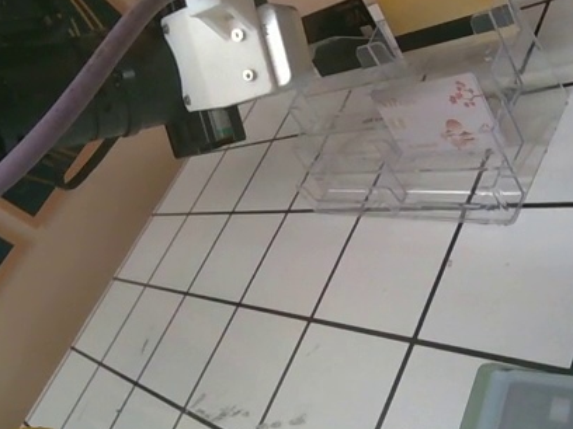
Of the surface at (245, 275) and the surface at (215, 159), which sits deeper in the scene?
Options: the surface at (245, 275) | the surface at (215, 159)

the surface at (215, 159)

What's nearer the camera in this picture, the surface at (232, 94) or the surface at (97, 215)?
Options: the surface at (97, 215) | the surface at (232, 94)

the surface at (232, 94)

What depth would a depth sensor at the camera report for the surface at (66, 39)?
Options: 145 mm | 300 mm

300 mm

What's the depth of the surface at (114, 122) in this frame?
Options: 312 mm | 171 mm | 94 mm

312 mm

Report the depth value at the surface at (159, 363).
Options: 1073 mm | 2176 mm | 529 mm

529 mm

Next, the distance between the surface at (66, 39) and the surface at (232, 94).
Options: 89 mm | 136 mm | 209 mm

89 mm

